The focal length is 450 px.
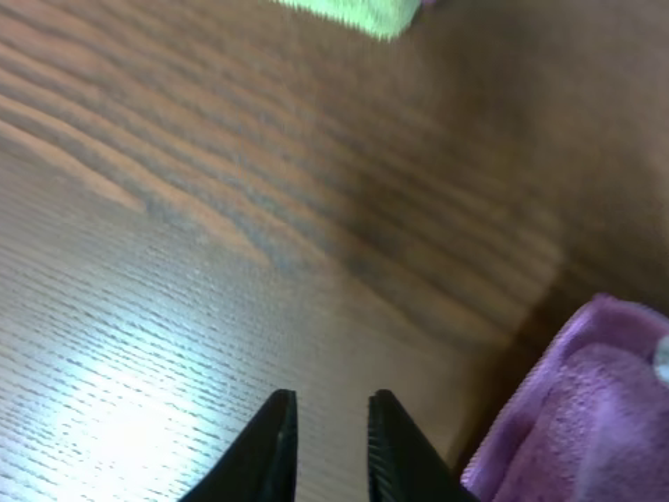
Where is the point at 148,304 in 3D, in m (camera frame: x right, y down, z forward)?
(-0.080, 0.023, 0.194)

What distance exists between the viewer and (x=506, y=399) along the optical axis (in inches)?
8.36

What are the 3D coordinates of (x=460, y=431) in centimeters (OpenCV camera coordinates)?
(5.9, 8.4, 21.1)

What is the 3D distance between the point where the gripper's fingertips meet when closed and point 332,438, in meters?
0.12

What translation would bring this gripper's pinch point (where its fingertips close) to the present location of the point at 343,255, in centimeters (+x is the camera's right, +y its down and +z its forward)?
(0.6, -3.2, 10.7)

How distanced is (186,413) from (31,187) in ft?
0.38

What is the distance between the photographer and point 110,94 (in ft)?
0.62

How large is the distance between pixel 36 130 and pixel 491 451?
0.23m

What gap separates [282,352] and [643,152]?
0.639 ft

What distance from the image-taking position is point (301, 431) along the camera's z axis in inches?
7.97

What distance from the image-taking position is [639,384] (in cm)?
18.2

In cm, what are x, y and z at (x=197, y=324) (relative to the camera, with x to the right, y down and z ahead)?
(-6.0, 3.2, 19.6)

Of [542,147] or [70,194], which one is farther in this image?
[542,147]

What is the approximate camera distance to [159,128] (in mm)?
192

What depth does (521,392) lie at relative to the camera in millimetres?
187

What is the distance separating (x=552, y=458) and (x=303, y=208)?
14.5 cm

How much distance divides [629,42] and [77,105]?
25.3 centimetres

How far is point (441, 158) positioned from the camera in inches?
8.11

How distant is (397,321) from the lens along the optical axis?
0.21 m

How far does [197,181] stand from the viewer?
0.20 m

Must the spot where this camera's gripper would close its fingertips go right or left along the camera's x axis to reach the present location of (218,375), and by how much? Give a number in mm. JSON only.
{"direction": "left", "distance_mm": 49}

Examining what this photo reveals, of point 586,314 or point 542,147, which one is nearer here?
point 586,314

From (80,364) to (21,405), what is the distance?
0.03 m

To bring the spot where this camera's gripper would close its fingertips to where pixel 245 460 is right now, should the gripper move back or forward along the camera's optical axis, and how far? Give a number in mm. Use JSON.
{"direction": "back", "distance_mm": 32}
